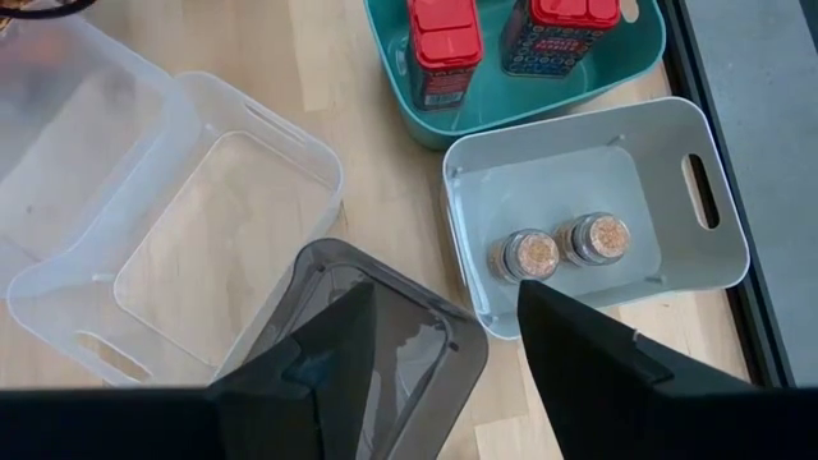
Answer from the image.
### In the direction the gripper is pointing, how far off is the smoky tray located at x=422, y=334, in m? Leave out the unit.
0.19

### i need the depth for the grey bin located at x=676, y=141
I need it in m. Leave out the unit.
0.32

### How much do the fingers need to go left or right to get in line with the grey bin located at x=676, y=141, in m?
right by 0.20

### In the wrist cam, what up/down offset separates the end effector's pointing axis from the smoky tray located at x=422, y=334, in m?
down by 0.14

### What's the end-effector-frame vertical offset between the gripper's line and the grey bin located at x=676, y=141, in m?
up by 0.01

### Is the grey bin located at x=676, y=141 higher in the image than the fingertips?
yes

